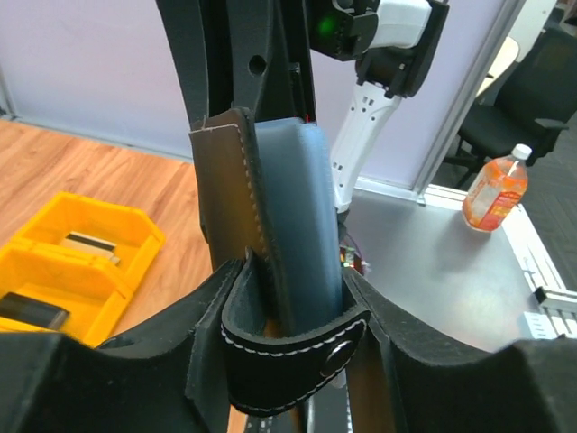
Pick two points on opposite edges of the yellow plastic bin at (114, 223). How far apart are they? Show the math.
Real size ≈ 18.5 cm
Edges: (43, 208), (153, 258)
Size in pixels = √((153 − 43)² + (258 − 208)²) = 121 px
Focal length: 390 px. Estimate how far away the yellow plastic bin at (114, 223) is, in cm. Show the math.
Depth = focal length × real size ÷ size in pixels = 390 × 18.5 ÷ 121 = 59.6 cm
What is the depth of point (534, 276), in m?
0.819
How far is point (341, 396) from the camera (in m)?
0.551
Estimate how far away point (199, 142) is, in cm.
15.5
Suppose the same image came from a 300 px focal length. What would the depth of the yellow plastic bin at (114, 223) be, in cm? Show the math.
Depth = focal length × real size ÷ size in pixels = 300 × 18.5 ÷ 121 = 45.9 cm
